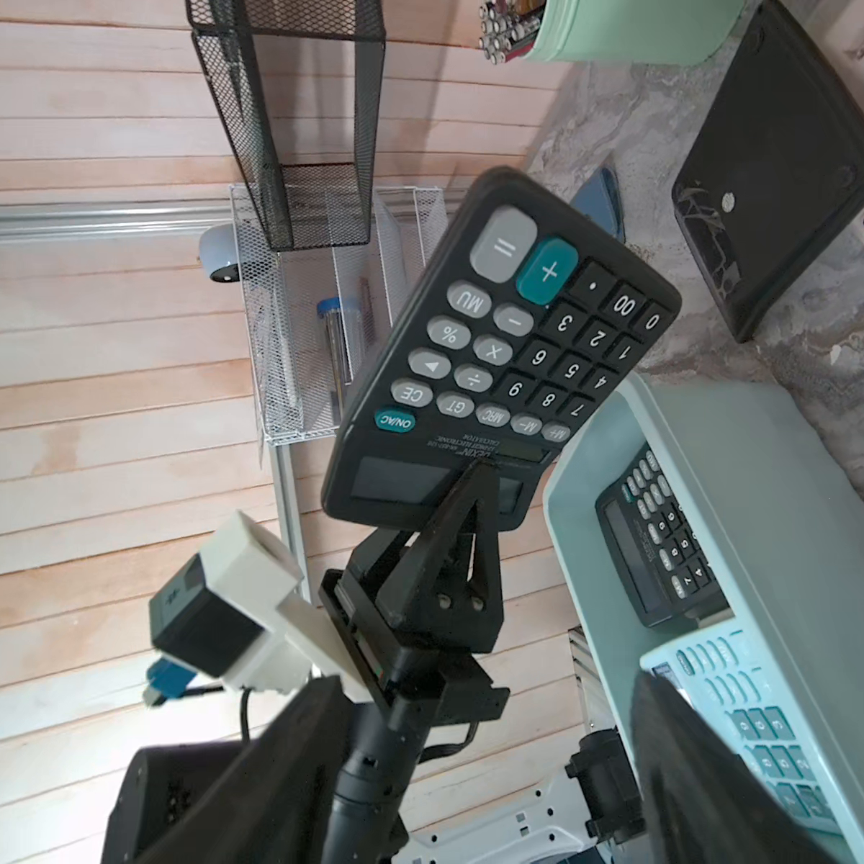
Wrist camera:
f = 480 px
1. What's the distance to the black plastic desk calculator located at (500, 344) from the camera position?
187 mm
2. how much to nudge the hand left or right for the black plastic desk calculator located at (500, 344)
2 mm right
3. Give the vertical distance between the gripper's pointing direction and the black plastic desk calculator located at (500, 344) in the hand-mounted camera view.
31 mm up
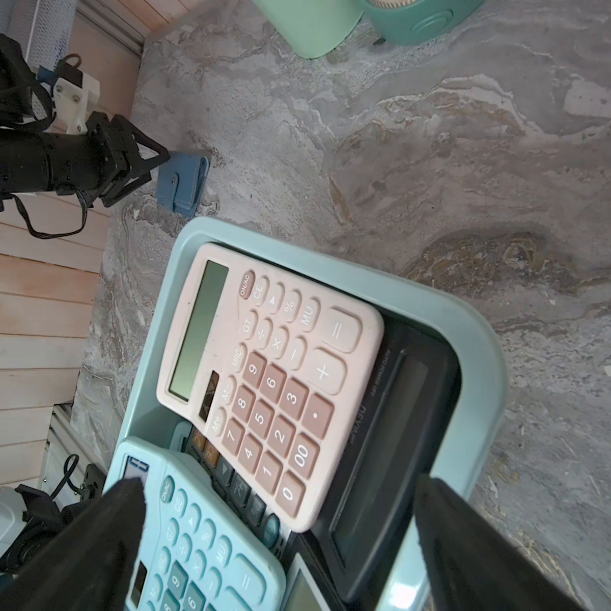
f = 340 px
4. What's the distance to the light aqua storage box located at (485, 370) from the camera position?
119 mm
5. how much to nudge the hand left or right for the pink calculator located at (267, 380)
10 mm left
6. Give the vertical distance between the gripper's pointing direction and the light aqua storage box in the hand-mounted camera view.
15 mm up
